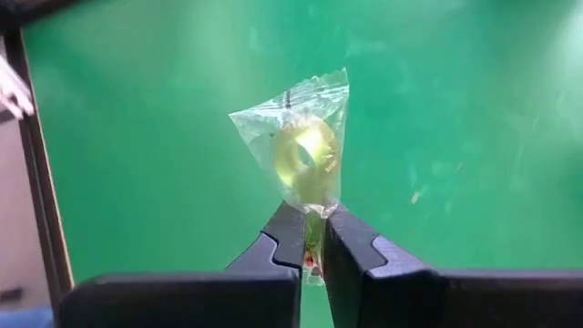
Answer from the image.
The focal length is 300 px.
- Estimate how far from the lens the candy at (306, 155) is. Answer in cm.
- 9 cm
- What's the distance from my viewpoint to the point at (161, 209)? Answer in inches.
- 10 in
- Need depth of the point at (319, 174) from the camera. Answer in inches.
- 4 in
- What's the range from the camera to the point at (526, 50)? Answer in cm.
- 26 cm
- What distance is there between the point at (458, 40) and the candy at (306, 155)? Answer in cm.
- 26 cm
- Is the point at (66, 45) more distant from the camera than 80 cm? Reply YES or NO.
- NO
